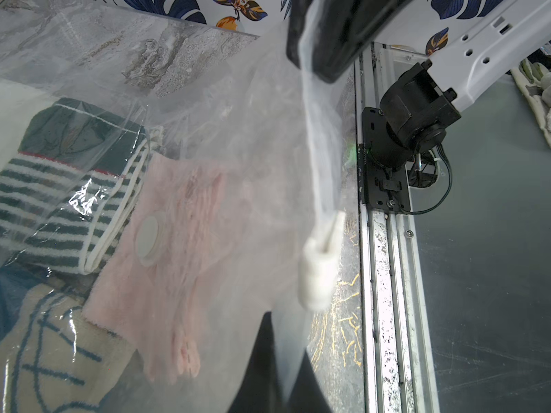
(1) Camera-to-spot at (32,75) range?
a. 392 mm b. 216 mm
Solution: a. 392 mm
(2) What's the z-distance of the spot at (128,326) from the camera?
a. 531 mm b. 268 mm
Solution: b. 268 mm
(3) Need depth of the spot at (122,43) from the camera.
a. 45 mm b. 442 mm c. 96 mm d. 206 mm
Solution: b. 442 mm
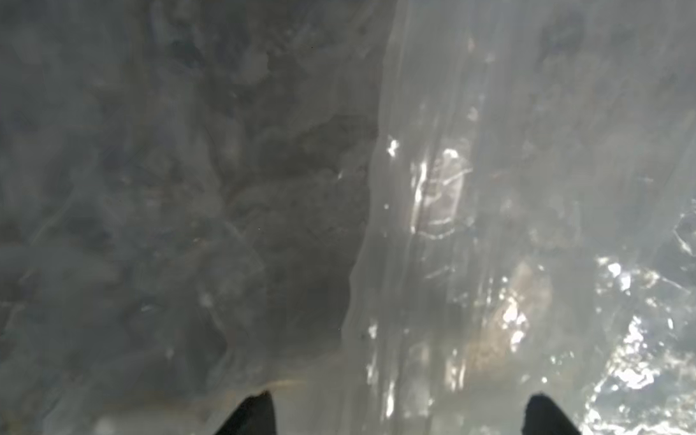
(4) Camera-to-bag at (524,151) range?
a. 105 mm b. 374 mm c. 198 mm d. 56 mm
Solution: a. 105 mm
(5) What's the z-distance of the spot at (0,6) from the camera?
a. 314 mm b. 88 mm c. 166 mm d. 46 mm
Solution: b. 88 mm
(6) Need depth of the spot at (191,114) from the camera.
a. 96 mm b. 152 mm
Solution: a. 96 mm
